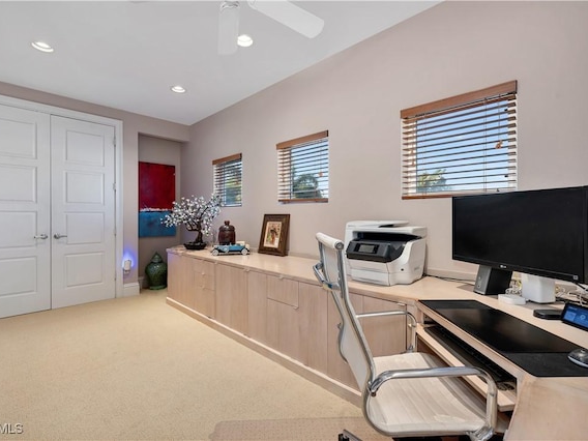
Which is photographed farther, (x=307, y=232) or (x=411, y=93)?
(x=307, y=232)

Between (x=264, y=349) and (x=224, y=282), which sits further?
(x=224, y=282)

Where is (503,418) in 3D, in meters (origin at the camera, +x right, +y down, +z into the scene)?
(0.74, 0.70, 1.08)

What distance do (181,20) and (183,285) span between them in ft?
9.14

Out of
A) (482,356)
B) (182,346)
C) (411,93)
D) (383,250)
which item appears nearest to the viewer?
(482,356)

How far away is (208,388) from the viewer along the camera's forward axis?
2097mm

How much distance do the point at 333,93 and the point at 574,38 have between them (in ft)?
5.35

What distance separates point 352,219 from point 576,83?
159cm

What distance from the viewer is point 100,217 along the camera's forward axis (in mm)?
4120

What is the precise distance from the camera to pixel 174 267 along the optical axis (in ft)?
12.8

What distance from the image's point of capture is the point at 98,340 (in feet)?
9.31

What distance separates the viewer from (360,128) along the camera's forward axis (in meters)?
2.60

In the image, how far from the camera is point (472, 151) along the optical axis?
6.69 feet

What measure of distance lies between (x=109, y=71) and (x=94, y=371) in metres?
2.88

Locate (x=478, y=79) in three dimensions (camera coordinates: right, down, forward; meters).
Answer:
(1.19, -0.91, 1.98)

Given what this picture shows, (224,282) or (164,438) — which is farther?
(224,282)

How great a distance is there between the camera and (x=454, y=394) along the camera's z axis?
1227mm

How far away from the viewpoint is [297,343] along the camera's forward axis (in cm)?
231

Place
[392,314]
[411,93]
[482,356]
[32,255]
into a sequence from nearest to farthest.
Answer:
[482,356] < [392,314] < [411,93] < [32,255]

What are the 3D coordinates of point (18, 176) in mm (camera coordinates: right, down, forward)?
(-3291, -525, 3427)

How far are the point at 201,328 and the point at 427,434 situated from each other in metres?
2.62

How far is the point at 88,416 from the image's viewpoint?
5.79 ft

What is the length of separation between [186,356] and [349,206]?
1939mm
